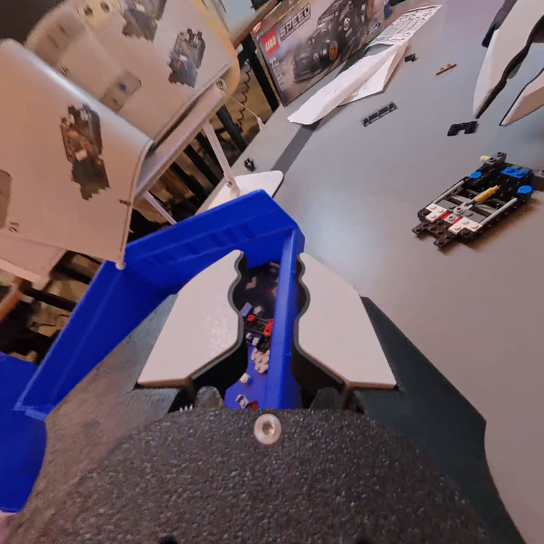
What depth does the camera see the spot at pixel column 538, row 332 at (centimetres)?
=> about 15.0 cm
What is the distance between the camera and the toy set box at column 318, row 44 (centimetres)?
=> about 49.6 cm
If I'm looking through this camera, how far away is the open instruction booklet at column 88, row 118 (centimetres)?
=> about 21.6 cm
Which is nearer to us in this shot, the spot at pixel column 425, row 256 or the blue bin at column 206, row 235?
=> the spot at pixel column 425, row 256
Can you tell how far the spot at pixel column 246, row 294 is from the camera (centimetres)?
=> about 29.8 cm
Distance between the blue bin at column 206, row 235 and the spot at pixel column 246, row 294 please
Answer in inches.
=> about 3.5 in
